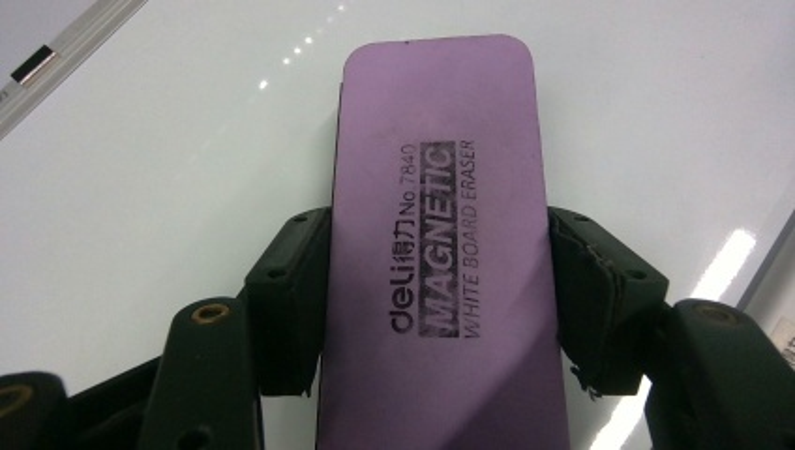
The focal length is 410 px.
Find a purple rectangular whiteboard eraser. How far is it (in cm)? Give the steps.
Position in the image: (443, 377)
Endpoints: (332, 242), (548, 242)
Size in pixels = 548 - 332 = 216 px
Actual size ≈ 4.4 cm
Depth = focal length * actual size / size in pixels = 410 * 4.4 / 216 = 8.4 cm
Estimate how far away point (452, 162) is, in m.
0.089
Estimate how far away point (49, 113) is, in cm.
15.8
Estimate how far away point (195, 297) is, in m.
0.127
